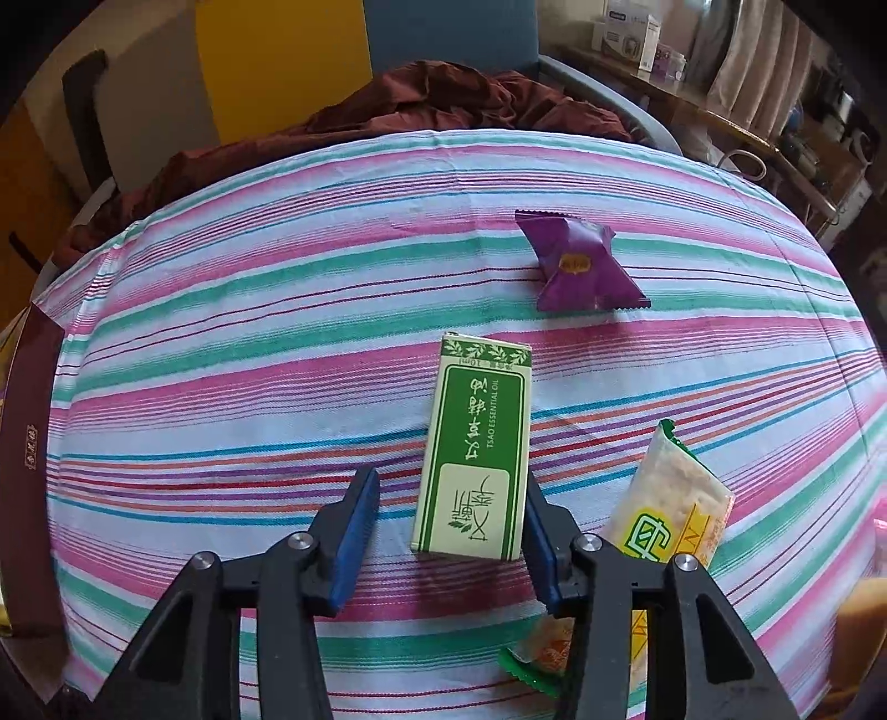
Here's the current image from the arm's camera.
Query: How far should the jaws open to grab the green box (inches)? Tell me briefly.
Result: Measured across, the green box comes to 1.1 inches.
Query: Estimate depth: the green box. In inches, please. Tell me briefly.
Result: The z-distance from the camera to the green box is 3.7 inches.
